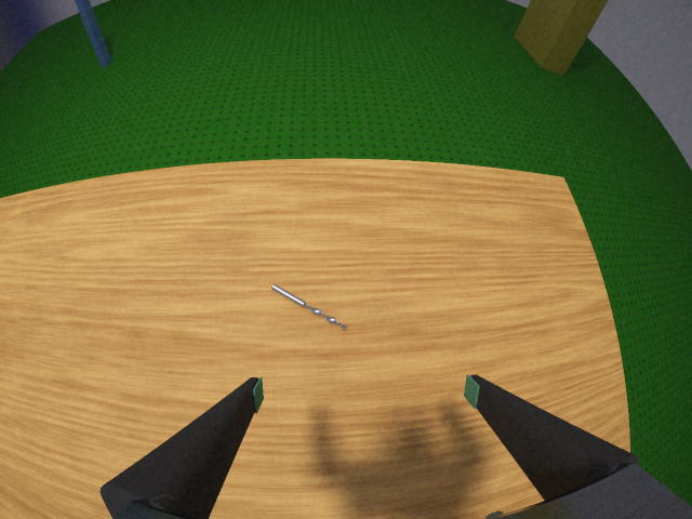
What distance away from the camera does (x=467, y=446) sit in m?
0.243

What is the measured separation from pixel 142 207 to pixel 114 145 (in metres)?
1.492

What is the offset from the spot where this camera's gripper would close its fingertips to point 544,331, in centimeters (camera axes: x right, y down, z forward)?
(21.1, 1.6, 15.2)

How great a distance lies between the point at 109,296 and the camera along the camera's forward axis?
0.267 m

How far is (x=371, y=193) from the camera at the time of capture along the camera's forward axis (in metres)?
0.346

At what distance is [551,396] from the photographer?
0.873ft

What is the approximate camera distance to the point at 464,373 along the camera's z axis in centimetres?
27.2

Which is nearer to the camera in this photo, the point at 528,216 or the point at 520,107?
the point at 528,216

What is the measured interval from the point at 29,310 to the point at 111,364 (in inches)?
6.35

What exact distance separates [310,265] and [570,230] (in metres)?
0.353

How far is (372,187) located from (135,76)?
2.222 meters

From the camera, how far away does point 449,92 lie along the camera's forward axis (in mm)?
1651

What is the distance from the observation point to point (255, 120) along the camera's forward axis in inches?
54.88

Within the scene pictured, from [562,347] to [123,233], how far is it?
1.700 ft

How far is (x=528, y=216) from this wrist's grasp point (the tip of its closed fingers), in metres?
0.334

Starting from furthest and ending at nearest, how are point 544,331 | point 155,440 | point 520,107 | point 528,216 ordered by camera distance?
point 520,107
point 528,216
point 544,331
point 155,440

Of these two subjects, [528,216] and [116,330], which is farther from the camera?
[528,216]

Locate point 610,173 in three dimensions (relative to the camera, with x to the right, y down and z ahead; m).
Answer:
(1.839, -0.598, 1.588)

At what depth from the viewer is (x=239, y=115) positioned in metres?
1.405

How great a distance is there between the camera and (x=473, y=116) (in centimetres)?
157.6

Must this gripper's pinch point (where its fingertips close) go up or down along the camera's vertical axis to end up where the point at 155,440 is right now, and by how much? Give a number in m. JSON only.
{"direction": "down", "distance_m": 0.102}

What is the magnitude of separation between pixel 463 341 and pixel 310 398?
0.154 m

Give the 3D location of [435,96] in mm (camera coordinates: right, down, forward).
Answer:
(518, -945, 1610)

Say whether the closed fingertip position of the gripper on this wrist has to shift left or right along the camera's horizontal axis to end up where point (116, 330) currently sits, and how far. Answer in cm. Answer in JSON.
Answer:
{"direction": "left", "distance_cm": 24.3}

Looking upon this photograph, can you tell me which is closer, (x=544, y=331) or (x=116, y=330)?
(x=116, y=330)

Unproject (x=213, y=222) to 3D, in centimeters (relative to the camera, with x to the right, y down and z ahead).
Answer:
(-14.1, -4.0, 31.3)

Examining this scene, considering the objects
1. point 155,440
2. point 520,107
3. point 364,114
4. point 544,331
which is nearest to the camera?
point 155,440
